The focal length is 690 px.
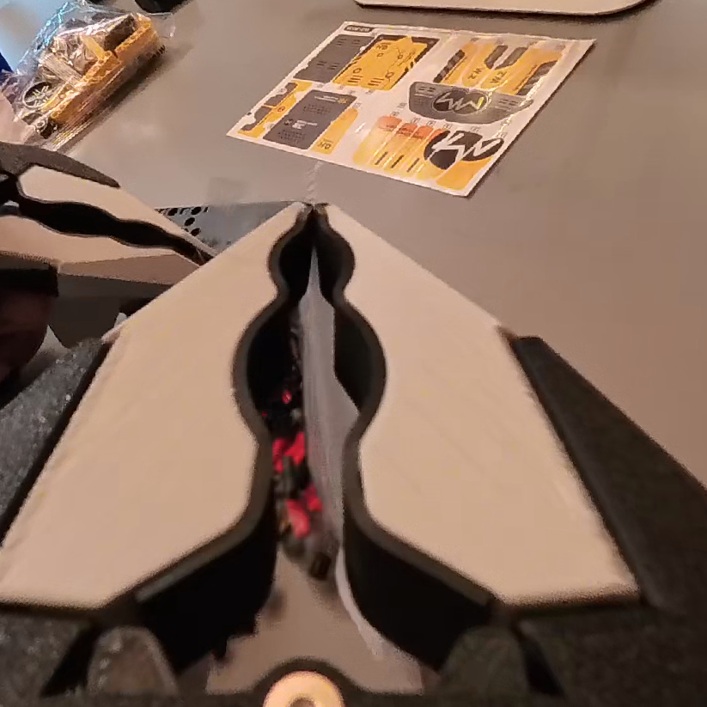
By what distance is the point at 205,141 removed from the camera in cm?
44.5

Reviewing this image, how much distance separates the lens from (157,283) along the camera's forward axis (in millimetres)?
270

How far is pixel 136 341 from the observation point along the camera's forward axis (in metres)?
0.10

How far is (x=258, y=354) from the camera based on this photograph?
97mm

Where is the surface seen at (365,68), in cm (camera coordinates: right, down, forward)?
(0.7, -18.9, 43.1)

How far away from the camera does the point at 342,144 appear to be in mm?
390

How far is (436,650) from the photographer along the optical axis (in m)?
0.08

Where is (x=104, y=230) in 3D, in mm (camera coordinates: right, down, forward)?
(-108, -55, 288)

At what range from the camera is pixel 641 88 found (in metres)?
0.33

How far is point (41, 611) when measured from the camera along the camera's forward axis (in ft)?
0.21

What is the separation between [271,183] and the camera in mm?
392

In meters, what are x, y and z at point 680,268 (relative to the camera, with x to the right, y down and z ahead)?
(0.124, -0.035, 0.267)
